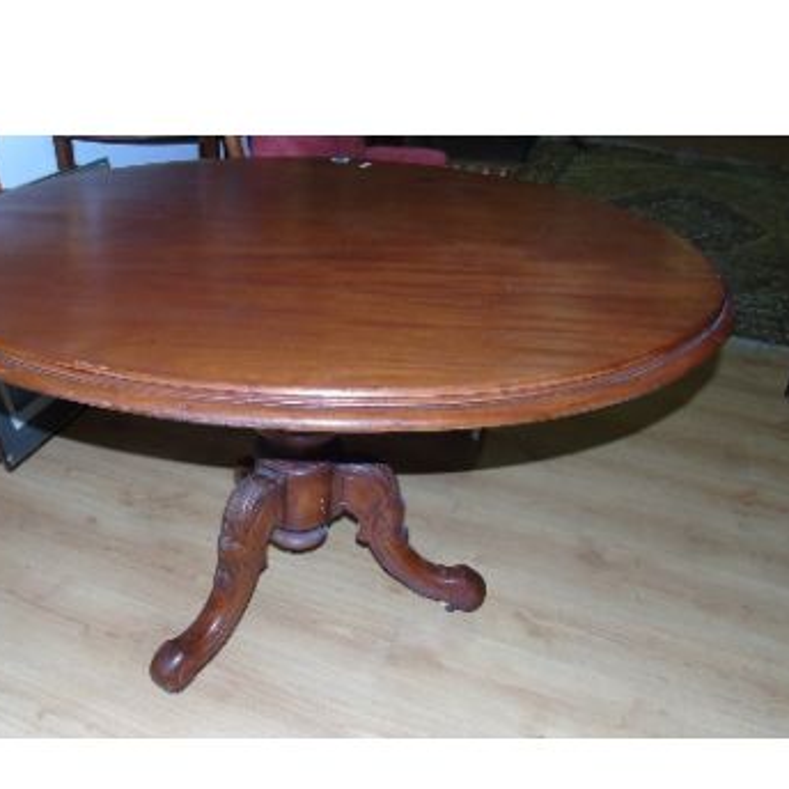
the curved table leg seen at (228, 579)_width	0.09 m
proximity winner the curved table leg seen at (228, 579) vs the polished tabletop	the polished tabletop
